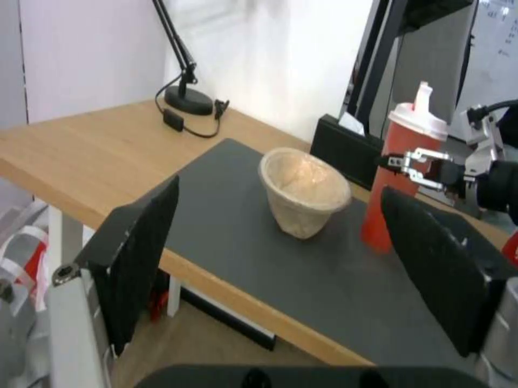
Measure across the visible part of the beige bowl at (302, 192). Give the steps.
Physical span ≈ 13.7 cm
Edges: (267, 153), (327, 219)
Apparent span = √((327 − 267)² + (219 − 153)²) = 89 px
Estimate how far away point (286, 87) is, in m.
0.890
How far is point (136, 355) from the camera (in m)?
1.032
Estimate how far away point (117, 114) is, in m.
0.604
